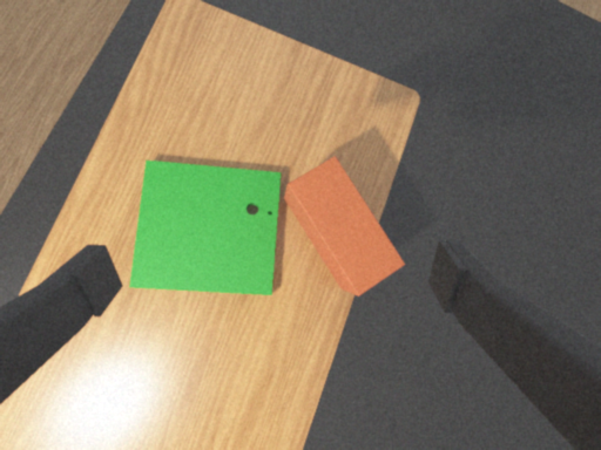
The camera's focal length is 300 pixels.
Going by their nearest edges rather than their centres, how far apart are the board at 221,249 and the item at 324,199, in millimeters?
about 5mm

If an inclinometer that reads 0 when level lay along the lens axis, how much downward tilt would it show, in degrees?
about 81 degrees

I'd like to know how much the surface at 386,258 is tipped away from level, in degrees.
about 0 degrees

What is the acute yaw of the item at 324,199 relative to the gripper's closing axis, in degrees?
about 58 degrees

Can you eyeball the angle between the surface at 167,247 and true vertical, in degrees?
about 90 degrees

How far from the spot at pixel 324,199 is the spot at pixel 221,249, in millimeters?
about 101mm

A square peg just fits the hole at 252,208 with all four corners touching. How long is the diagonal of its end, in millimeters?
about 11mm

